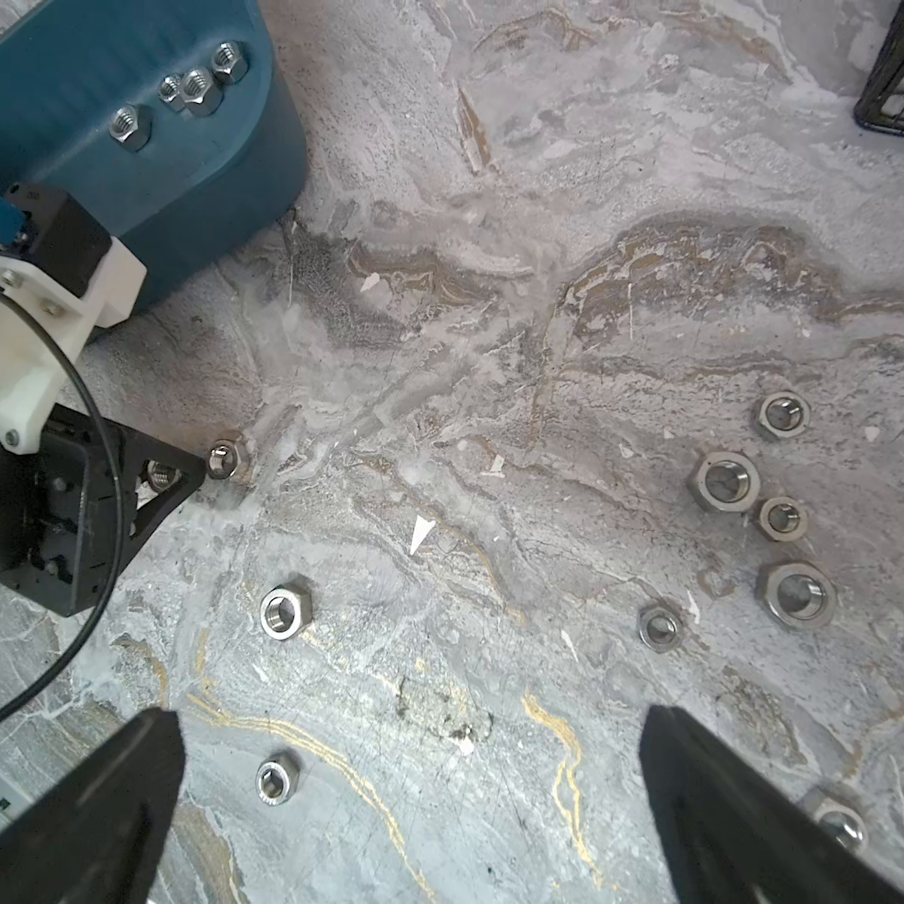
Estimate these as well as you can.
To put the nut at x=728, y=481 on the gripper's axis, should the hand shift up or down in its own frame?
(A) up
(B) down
B
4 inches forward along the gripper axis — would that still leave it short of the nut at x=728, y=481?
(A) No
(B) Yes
B
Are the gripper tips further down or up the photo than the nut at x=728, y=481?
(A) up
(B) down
B
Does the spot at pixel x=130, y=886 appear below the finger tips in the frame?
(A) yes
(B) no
A
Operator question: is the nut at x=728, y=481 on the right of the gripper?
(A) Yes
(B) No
A
